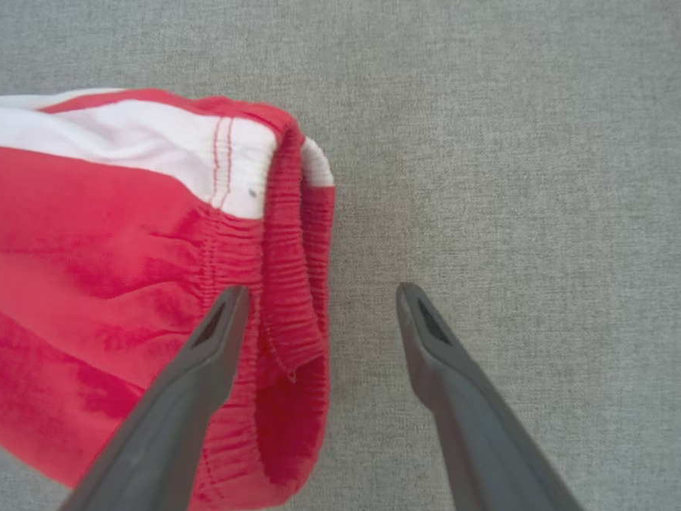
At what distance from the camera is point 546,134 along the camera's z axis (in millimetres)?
148

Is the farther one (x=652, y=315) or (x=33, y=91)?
(x=33, y=91)

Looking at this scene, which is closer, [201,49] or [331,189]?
[331,189]

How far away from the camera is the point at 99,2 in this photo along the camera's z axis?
0.17m

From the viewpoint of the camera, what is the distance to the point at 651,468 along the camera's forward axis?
0.13 m

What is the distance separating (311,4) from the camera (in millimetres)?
162

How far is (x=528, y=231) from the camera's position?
0.14 meters

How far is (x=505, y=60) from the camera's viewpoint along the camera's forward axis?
0.15 metres

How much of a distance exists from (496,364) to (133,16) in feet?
0.70

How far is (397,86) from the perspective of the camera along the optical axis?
0.15 metres

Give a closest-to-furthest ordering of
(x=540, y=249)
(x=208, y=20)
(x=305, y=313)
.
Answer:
(x=305, y=313)
(x=540, y=249)
(x=208, y=20)

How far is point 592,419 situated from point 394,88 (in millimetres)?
149

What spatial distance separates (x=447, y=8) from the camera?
158 millimetres

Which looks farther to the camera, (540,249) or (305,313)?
(540,249)

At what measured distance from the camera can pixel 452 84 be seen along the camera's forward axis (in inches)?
6.02

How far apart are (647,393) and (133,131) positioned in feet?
0.67

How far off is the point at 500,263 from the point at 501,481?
10.0cm

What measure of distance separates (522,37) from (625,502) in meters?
0.19

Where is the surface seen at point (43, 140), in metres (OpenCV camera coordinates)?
(-0.103, -0.040, 0.128)

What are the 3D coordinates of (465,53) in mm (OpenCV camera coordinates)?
(50, -80, 155)

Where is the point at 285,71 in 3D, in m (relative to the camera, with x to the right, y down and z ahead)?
(-0.023, -0.075, 0.158)

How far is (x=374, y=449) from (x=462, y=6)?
181 millimetres

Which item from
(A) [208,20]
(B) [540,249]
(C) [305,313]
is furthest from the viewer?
(A) [208,20]
